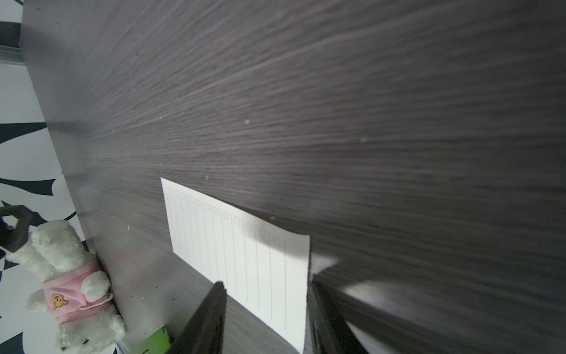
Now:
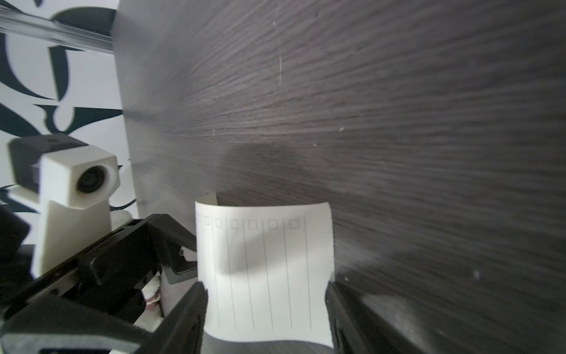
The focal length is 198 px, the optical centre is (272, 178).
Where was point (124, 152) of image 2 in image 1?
[56, 166]
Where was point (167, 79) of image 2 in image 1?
[76, 89]
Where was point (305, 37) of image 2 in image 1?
[138, 61]
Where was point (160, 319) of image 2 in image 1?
[117, 317]
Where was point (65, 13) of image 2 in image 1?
out of view
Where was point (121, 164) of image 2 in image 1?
[53, 178]
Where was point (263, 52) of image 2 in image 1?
[123, 68]
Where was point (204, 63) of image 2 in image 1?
[96, 76]
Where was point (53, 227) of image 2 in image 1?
out of view
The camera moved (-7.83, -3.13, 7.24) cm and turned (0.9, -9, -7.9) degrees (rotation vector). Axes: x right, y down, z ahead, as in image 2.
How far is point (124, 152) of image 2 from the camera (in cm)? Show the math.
In image 1: (56, 166)
Lens distortion: small
Without the rotation = (56, 166) rotated by (-0.9, 9, 7.9) degrees = (118, 147)
Disparity in x = 118 − 124 = -6 px, too small to triangulate
Estimated depth ≈ 56.9 cm
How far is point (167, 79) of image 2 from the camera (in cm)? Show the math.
In image 1: (76, 89)
Lens distortion: small, but non-square pixels can throw off triangulation
Estimated depth ≈ 22.6 cm
